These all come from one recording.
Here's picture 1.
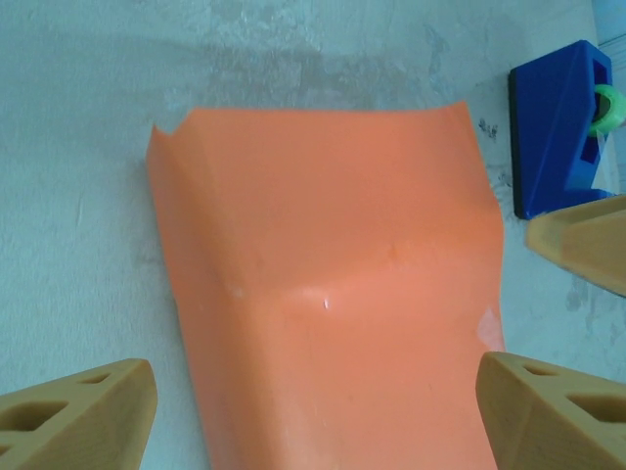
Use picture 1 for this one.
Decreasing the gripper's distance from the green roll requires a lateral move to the right.
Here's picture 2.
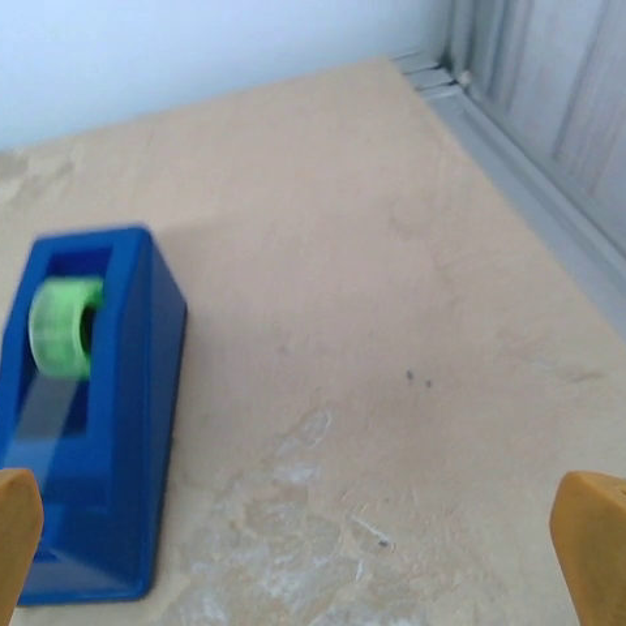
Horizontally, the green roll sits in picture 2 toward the left.
